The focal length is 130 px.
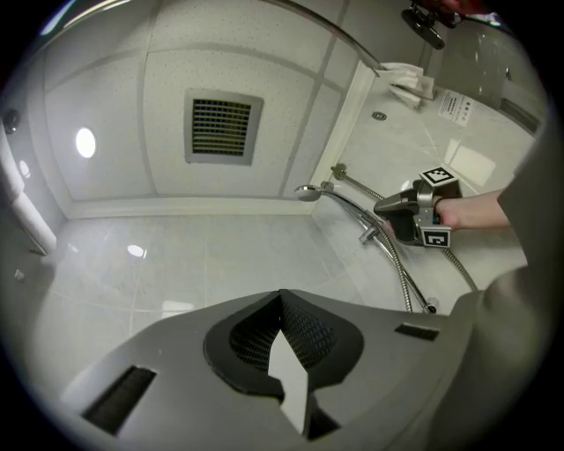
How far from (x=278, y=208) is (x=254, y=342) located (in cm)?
65.9

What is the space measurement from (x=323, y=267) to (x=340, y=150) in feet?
1.760

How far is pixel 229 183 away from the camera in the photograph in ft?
1.834

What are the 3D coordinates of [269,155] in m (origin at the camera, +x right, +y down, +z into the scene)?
(-0.041, -0.286, 0.524)

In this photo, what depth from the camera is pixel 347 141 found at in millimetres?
504

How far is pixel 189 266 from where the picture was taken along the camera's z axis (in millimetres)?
383

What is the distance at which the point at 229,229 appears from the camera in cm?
54.7

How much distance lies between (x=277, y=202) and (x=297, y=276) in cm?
40.1

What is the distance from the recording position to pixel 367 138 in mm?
420

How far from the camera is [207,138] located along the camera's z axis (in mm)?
398

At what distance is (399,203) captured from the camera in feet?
0.723

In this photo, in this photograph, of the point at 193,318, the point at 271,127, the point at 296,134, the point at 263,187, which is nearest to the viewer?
the point at 193,318

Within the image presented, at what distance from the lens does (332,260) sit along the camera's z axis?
1.906 ft

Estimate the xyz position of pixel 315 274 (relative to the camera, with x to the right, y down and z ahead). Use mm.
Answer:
(148, 205, 501)

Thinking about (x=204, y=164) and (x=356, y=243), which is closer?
(x=204, y=164)

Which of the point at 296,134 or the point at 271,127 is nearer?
the point at 271,127

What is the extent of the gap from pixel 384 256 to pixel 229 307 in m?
0.523

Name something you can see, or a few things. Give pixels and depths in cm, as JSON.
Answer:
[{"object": "ceiling vent", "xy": [220, 130], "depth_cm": 39.6}]
